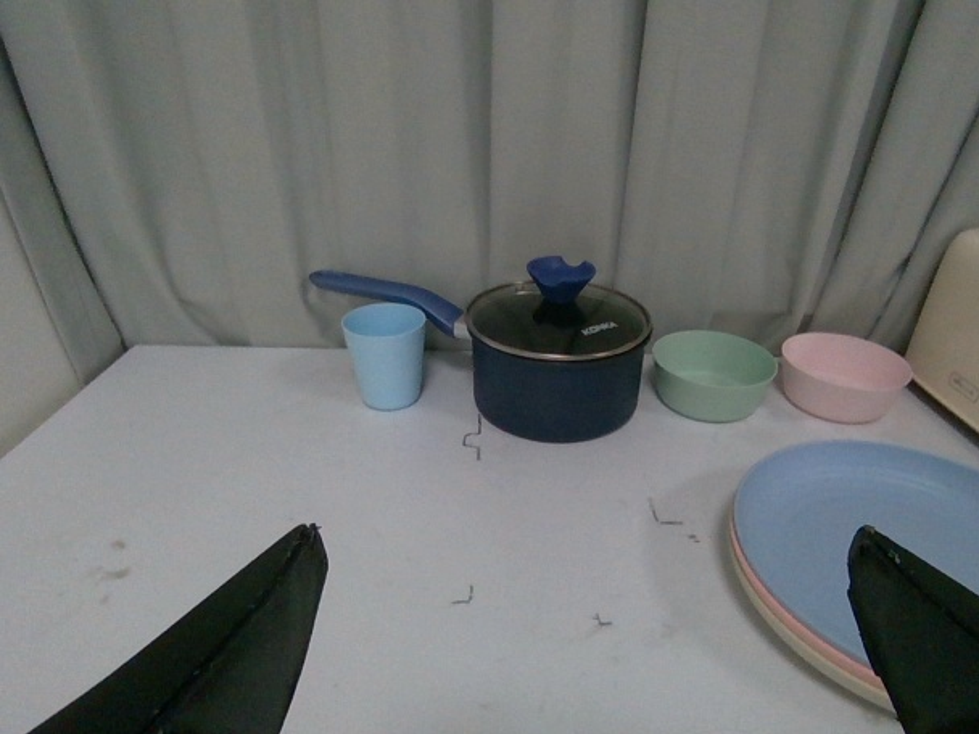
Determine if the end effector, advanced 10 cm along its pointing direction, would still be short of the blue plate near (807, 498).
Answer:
yes
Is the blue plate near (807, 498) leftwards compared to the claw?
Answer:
no
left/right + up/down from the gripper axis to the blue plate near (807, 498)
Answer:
21.6 cm to the right, 24.4 cm down
